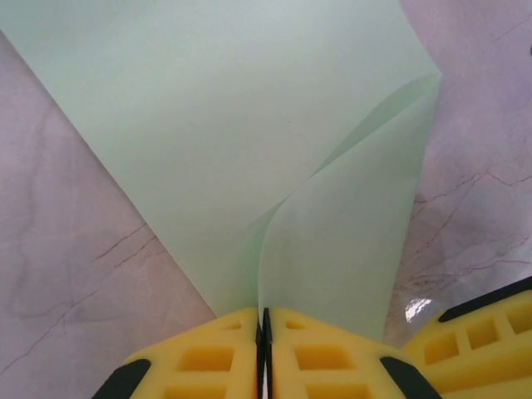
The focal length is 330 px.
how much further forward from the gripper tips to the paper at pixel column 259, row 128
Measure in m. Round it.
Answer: 0.02
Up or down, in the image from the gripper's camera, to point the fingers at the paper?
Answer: up
